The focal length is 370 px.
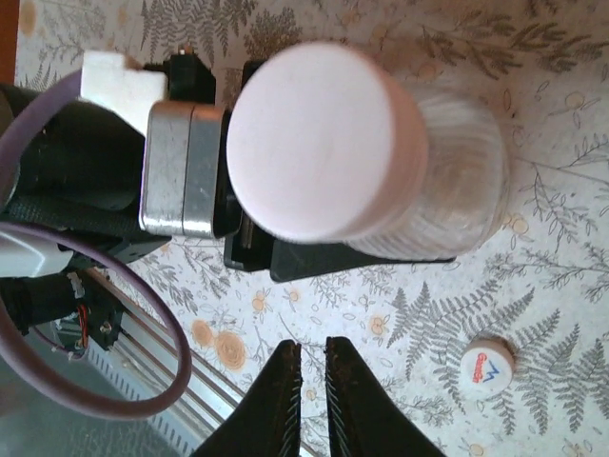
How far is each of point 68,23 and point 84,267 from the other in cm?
38.1

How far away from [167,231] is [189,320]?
0.31 meters

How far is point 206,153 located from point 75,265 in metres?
0.19

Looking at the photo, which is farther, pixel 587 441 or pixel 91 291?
pixel 91 291

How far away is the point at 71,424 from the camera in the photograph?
0.54m

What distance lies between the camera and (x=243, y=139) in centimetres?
7.6

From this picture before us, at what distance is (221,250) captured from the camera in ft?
1.20

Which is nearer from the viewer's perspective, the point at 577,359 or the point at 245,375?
the point at 577,359

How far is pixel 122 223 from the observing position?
0.640 ft

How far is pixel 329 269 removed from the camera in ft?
0.53

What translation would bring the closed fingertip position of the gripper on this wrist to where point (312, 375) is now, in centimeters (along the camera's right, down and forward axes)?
(0.4, 9.3, 22.8)

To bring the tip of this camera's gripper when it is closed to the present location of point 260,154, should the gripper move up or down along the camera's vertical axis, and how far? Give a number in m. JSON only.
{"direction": "up", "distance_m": 0.048}

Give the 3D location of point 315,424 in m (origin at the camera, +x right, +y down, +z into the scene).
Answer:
(0.008, 0.170, 0.327)

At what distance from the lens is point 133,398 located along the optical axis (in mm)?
459

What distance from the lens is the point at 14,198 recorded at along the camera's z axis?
0.15 m

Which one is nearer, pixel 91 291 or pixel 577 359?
pixel 577 359

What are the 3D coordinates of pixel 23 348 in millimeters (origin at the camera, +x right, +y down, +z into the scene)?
(-90, 37, 117)

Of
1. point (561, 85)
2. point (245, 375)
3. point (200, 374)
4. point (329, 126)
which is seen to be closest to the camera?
point (329, 126)

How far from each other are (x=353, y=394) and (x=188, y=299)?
1.187 ft

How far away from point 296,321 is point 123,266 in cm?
15.7

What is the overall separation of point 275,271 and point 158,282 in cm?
30.2

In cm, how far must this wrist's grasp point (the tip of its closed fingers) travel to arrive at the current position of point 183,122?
7.6

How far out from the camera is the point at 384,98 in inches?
2.46

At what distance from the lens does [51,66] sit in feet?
1.60

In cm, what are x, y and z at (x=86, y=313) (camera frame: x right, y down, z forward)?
(-28.4, 10.5, 47.4)

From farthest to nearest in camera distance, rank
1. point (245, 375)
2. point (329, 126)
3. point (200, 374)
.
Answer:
1. point (200, 374)
2. point (245, 375)
3. point (329, 126)

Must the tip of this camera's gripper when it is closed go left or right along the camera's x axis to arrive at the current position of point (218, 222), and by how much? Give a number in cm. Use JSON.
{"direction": "left", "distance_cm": 2.9}
